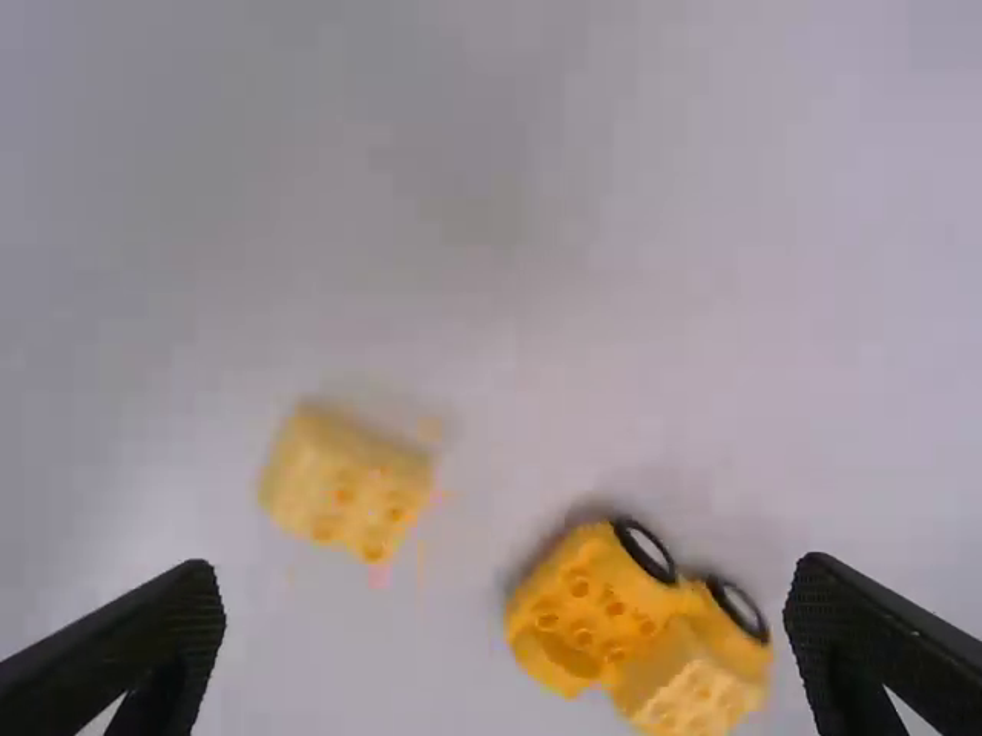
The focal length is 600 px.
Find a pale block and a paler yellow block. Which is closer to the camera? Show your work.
Pale block: at (344, 485), depth ≈ 16.4 cm
Paler yellow block: at (686, 695), depth ≈ 18.7 cm
Depths: 16.4 < 18.7
Answer: pale block
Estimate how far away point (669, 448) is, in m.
0.20
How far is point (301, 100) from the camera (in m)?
0.15
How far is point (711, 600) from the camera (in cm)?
20.5
